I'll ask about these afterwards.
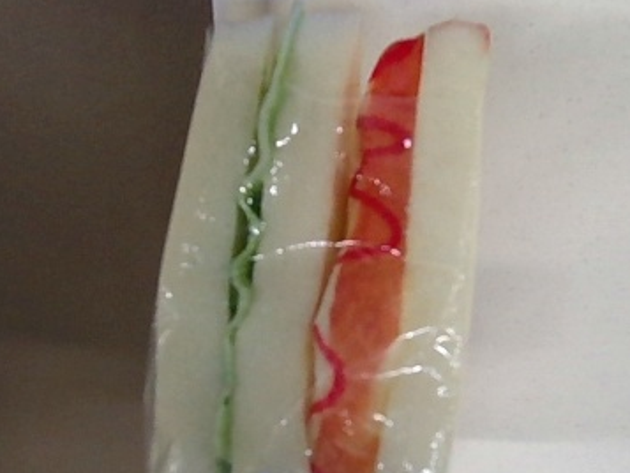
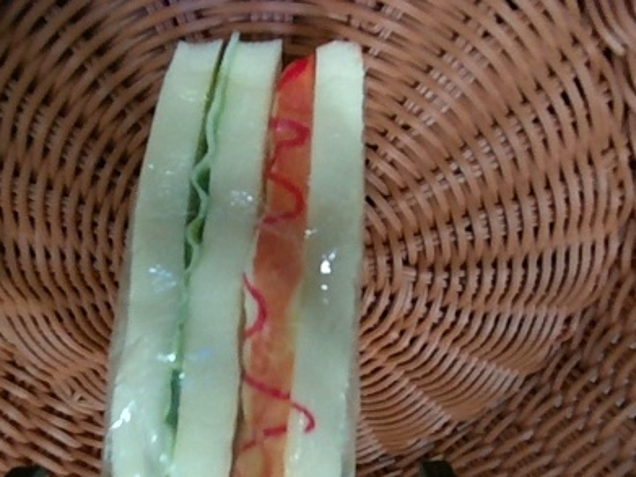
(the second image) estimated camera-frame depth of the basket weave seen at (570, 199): 18.9 cm.
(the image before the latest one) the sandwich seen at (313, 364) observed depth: 10.9 cm.
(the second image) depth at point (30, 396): 23.0 cm.
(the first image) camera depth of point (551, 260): 20.2 cm.
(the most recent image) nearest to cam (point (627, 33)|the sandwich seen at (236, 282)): The sandwich seen at (236, 282).
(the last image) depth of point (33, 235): 19.8 cm.
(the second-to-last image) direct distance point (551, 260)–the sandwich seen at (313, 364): 11.9 cm.
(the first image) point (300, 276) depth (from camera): 11.2 cm.
